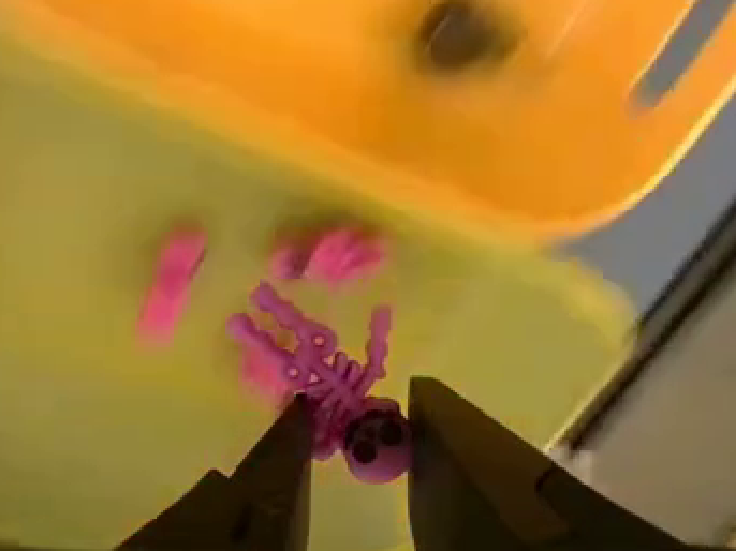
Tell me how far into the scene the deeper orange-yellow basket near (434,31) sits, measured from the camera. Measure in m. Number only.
0.185

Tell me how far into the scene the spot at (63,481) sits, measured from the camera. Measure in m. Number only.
0.197

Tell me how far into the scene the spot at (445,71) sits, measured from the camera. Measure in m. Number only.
0.189

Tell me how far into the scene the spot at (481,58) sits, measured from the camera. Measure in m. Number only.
0.188

